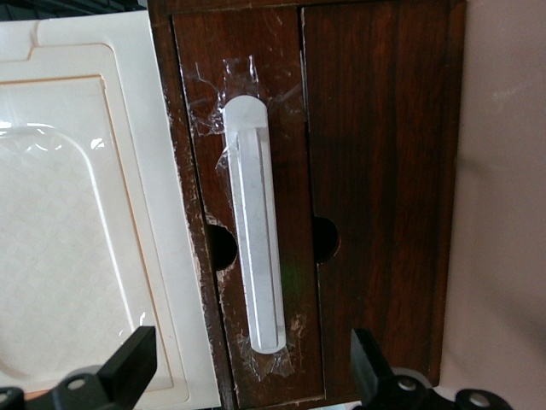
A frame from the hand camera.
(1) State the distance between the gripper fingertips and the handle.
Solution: 6.6 cm
